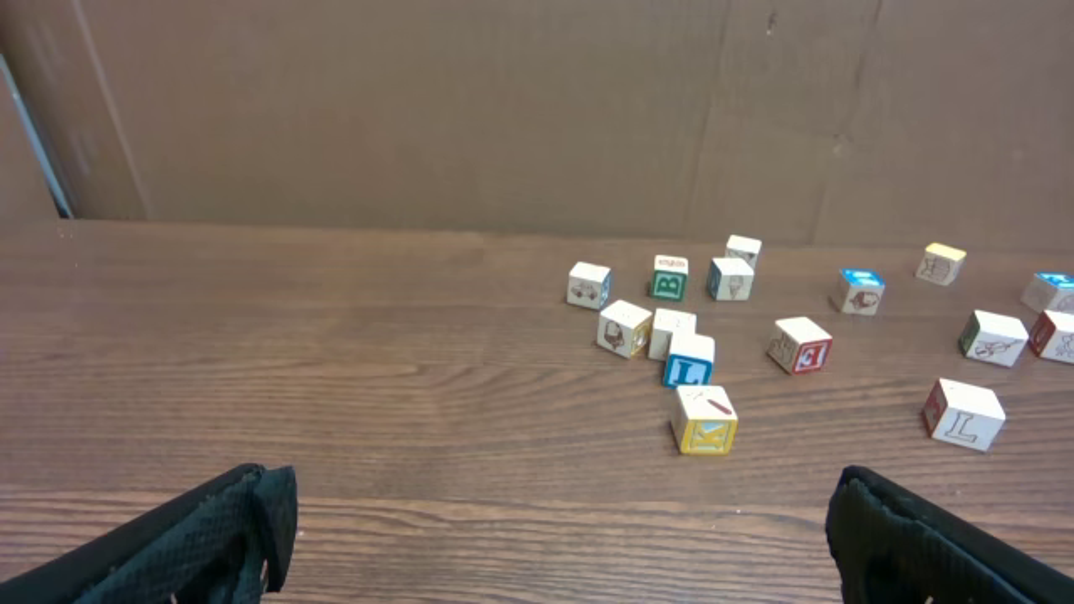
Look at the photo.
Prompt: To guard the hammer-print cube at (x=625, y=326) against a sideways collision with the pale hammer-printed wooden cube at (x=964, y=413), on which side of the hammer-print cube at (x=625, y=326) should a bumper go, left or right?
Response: right

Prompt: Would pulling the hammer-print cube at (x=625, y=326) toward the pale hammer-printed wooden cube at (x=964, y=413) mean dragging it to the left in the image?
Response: no

